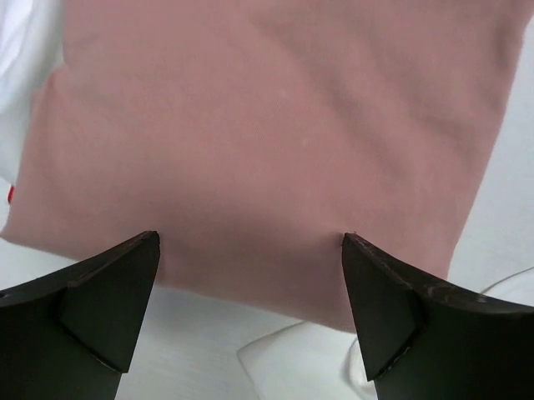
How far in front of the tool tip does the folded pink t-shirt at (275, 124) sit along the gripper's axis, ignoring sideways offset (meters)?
Around 0.050 meters to go.
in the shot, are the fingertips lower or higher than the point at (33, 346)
The fingertips are higher in the shot.
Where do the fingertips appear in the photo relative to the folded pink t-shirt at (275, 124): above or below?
In the photo, the fingertips are below the folded pink t-shirt at (275, 124).
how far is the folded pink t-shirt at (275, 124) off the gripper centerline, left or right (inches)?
Around 0.5 inches right.
